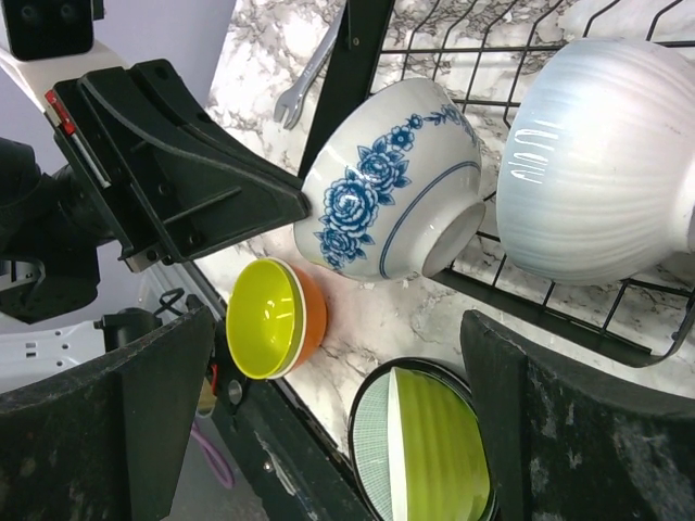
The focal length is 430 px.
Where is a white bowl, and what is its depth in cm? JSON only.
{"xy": [392, 185], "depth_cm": 18.1}
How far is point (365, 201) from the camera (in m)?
0.18
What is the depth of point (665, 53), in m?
0.17
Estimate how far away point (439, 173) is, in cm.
18.3
